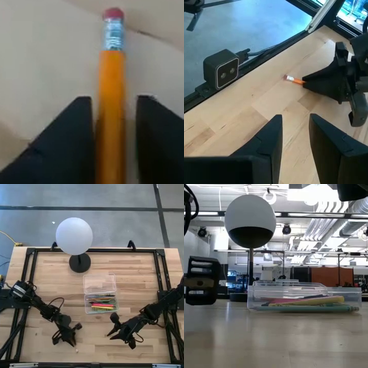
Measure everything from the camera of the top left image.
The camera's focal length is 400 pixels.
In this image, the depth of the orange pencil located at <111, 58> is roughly ten centimetres.
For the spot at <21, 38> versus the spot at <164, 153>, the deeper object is the spot at <21, 38>.
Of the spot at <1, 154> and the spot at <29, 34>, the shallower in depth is the spot at <1, 154>.
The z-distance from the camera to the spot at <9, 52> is ten centimetres.
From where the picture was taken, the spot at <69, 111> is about nine centimetres away.
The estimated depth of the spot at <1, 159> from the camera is nine centimetres.
